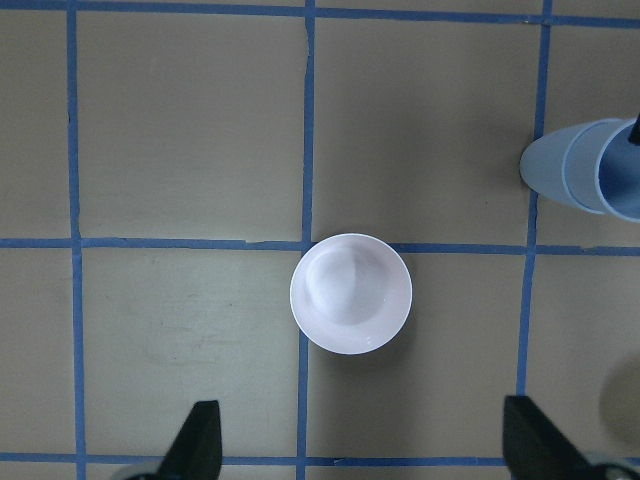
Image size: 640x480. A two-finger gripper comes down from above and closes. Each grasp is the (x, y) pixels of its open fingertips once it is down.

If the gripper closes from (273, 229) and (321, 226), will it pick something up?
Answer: No

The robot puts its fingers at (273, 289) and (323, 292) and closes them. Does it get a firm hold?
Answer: Yes

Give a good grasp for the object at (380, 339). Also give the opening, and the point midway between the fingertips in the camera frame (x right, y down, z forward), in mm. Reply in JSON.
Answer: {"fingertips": [[366, 310], [403, 327]], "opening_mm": 44, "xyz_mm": [65, 86, 494]}

